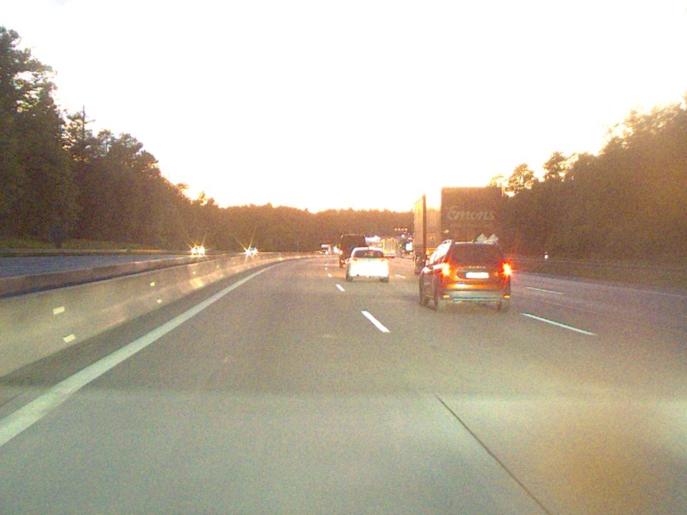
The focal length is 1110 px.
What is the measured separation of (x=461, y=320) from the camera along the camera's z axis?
2481 centimetres

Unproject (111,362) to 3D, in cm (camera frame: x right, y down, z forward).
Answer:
(-304, 132, 1451)

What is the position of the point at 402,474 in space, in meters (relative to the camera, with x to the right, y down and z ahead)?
(0.41, 1.43, 7.74)

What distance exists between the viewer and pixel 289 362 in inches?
590

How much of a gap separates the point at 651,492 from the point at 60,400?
606 centimetres

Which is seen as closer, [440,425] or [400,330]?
[440,425]

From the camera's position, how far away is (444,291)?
84.4 feet

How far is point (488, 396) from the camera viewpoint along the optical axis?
11791mm

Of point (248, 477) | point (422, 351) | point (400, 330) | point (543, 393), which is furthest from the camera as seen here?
point (400, 330)

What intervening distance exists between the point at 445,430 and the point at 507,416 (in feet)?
3.56

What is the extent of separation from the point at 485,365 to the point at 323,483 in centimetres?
798

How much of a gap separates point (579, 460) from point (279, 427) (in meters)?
2.62

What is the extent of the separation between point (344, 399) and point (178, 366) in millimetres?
3598

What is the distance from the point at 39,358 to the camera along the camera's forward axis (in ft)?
46.5

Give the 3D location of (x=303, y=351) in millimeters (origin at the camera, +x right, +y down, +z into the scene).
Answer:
(-590, 1342, 16567)

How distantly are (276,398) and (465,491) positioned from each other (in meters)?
4.39

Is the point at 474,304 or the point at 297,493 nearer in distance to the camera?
the point at 297,493

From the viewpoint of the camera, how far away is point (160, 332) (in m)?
20.1

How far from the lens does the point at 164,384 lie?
12.3 meters

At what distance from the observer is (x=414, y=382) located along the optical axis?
1288 centimetres

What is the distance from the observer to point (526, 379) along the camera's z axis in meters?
13.5

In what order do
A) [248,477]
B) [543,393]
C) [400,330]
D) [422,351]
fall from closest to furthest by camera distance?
[248,477], [543,393], [422,351], [400,330]

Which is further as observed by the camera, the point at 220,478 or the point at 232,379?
the point at 232,379
